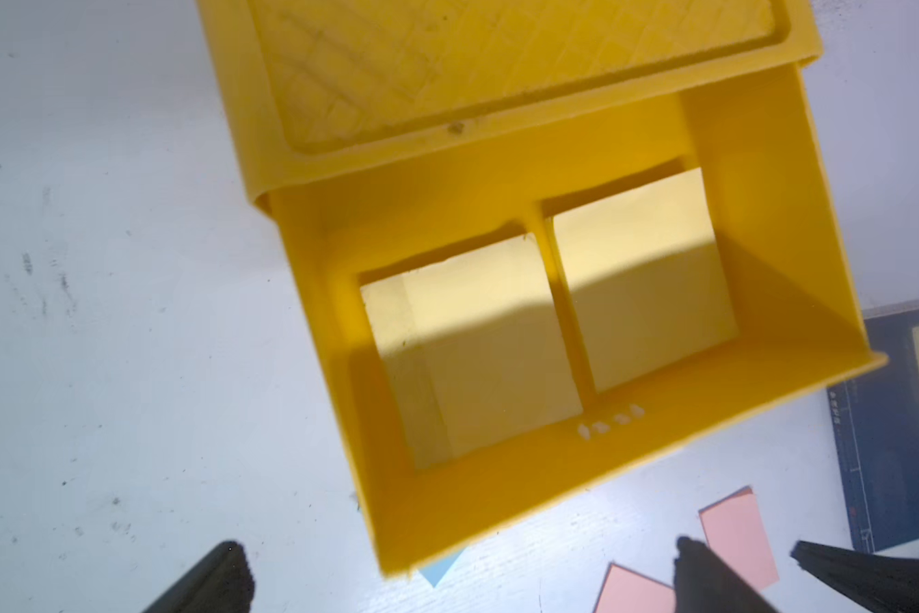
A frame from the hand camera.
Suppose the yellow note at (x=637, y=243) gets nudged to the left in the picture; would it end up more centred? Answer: yes
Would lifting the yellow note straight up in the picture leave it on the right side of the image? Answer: yes
